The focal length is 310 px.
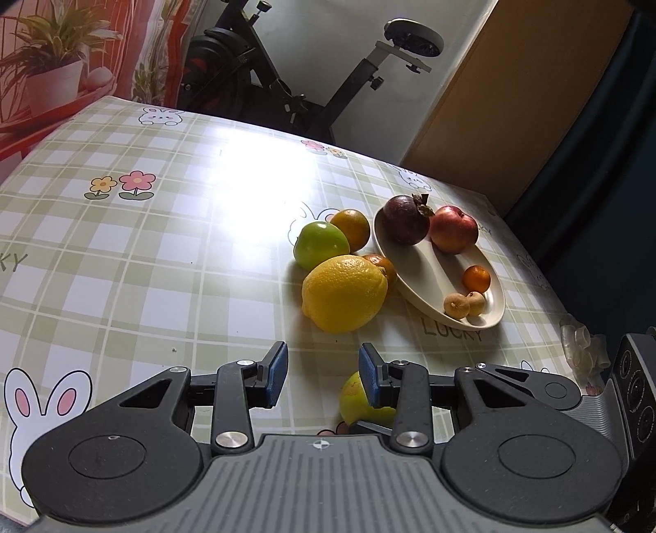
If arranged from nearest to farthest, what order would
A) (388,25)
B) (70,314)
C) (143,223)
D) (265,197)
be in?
(70,314) < (143,223) < (265,197) < (388,25)

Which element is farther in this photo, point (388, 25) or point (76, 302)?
point (388, 25)

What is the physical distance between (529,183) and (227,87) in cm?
108.7

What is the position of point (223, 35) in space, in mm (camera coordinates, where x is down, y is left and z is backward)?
(-907, 371, -845)

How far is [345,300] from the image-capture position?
0.21 m

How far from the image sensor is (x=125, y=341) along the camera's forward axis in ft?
0.57

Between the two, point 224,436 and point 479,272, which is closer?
point 224,436

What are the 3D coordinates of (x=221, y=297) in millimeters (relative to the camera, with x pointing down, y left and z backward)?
(16, 77, -227)

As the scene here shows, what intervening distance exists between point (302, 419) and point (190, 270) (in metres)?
0.14

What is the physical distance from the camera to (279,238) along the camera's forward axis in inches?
11.60

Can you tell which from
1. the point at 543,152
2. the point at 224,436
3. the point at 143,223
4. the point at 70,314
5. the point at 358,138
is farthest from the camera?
the point at 358,138

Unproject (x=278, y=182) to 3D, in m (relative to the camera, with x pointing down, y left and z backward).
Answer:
(-0.115, 0.053, -0.361)

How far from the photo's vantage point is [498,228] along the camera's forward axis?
1.876ft

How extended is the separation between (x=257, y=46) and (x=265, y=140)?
2.591ft

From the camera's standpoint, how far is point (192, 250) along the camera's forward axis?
24.5 centimetres

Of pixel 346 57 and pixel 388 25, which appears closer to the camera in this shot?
pixel 388 25

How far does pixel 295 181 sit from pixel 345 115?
3.754 feet

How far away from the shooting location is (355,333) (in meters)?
0.25

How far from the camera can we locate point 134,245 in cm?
22.4

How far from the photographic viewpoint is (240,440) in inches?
2.41

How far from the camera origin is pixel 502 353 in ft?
1.01

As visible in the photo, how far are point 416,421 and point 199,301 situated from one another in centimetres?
19.0

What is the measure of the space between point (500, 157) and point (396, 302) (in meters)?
0.59
